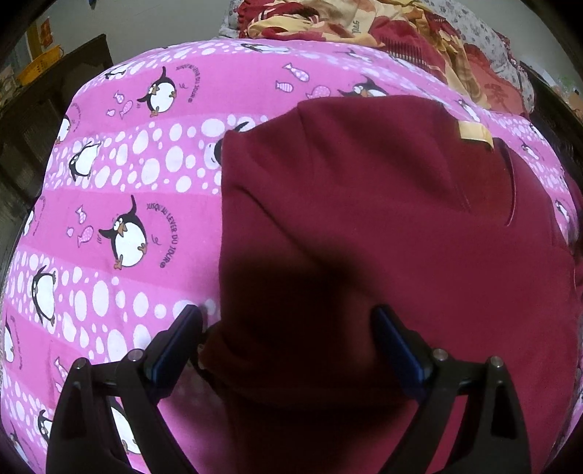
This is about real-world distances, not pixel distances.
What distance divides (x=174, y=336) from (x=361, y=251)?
10.3cm

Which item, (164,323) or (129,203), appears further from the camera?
(129,203)

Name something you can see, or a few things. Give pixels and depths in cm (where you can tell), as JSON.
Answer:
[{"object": "bunched cuff", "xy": [215, 350], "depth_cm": 10.2}, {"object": "dark cabinet", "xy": [53, 105]}, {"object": "pink penguin blanket", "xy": [126, 181], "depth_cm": 15.2}, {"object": "maroon long-sleeved shirt", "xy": [365, 217], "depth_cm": 12.8}]

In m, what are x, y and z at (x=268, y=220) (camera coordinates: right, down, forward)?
(-0.013, -0.009, 0.125)

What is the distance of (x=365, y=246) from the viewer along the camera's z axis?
4.73 inches

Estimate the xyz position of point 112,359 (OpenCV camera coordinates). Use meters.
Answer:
(-0.120, 0.081, 0.098)

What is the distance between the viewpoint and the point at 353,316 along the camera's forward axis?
10.9 centimetres

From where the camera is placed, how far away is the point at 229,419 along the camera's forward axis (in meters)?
0.091

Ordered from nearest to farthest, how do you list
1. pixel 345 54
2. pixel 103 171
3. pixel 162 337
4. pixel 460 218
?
pixel 162 337
pixel 460 218
pixel 103 171
pixel 345 54

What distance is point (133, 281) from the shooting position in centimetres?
12.4

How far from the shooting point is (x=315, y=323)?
10.8cm

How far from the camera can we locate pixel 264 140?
0.140 metres

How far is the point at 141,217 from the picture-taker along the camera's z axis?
0.469 ft

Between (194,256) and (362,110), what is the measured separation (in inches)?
5.80

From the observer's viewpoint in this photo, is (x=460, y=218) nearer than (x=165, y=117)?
Yes

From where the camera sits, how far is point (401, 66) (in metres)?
0.234

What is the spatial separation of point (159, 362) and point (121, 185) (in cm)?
15.9

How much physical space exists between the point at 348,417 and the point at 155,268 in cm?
15.0
